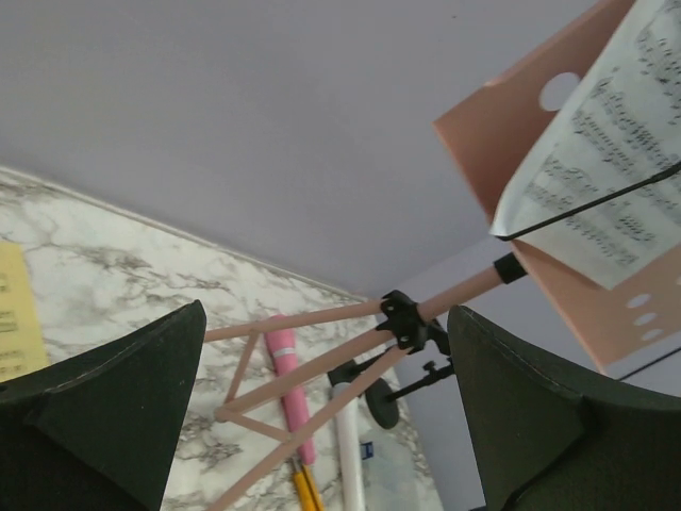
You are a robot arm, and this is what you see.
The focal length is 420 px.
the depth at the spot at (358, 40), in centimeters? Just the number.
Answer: 49.1
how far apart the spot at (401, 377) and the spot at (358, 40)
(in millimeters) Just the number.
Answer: 817
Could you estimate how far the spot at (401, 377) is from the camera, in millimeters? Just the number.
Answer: 1071
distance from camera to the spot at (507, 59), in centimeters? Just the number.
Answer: 57.8
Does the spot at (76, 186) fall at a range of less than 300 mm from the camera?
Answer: no
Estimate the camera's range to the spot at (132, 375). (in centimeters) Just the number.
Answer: 9.8
